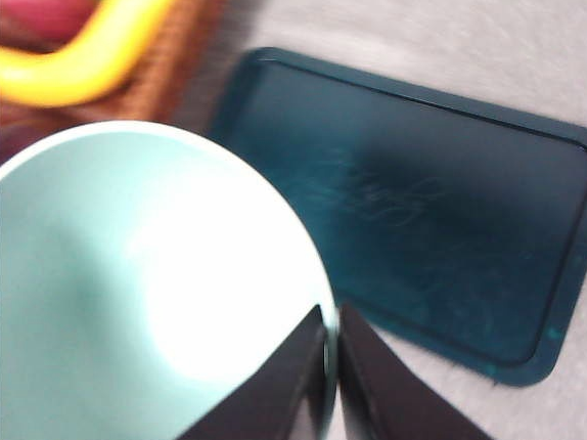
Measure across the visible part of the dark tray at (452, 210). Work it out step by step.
True size ~ 24.2 cm
Edge pixels: (232, 151), (586, 269)
Size in pixels = sqrt((586 - 232)**2 + (269 - 151)**2) = 373 px
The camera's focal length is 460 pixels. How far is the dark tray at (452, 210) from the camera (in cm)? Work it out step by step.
Depth = focal length * true size / size in pixels = 460 * 24.2 / 373 = 29.8 cm
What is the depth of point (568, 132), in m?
0.280
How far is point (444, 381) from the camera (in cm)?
27.5
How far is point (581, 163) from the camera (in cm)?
27.8
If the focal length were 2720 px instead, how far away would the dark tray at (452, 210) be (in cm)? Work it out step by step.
Depth = focal length * true size / size in pixels = 2720 * 24.2 / 373 = 176.5 cm
